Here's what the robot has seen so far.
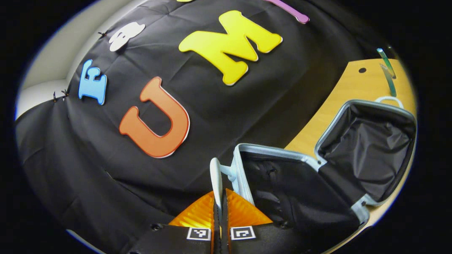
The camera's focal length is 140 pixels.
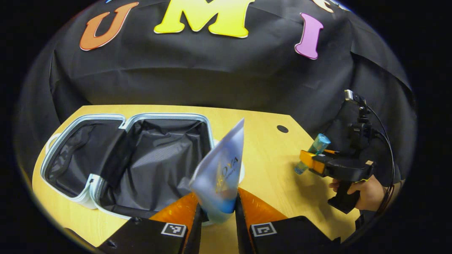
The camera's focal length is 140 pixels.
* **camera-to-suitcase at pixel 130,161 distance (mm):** 247
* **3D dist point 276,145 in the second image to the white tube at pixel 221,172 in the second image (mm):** 391
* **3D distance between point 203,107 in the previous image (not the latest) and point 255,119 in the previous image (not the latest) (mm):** 177
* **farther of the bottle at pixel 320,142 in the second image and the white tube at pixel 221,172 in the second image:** bottle
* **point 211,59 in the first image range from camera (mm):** 407
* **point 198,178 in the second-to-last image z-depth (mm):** 471
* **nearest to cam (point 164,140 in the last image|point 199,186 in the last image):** point 199,186 in the last image
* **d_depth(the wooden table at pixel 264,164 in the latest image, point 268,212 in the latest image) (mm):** 271
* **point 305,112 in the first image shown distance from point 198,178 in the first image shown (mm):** 507
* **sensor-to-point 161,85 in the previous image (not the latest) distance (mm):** 426
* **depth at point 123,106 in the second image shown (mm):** 438
